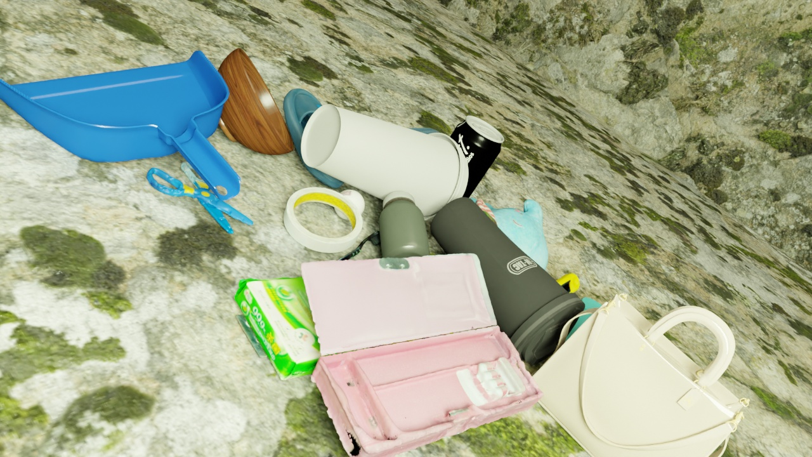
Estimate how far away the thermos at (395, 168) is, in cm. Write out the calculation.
Edges: (306, 123), (466, 187)
Real size across the line of sight ~ 23.5 cm
Apparent size = sqrt((466 - 306)**2 + (187 - 123)**2) = 172 px
Focal length ~ 580 px
Depth = focal length * real size / apparent size = 580 * 23.5 / 172 = 79.2 cm
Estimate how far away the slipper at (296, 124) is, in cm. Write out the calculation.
Edges: (301, 88), (329, 187)
Real size across the line of sight ~ 15.0 cm
Apparent size = sqrt((329 - 301)**2 + (187 - 88)**2) = 103 px
Depth = focal length * real size / apparent size = 580 * 15.0 / 103 = 84.5 cm
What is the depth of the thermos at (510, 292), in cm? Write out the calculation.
Edges: (432, 219), (559, 335)
Real size across the line of sight ~ 21.9 cm
Apparent size = sqrt((559 - 432)**2 + (335 - 219)**2) = 172 px
Depth = focal length * real size / apparent size = 580 * 21.9 / 172 = 73.8 cm
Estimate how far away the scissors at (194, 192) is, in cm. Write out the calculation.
Edges: (156, 167), (251, 224)
Real size across the line of sight ~ 12.5 cm
Apparent size = sqrt((251 - 156)**2 + (224 - 167)**2) = 111 px
Depth = focal length * real size / apparent size = 580 * 12.5 / 111 = 65.3 cm
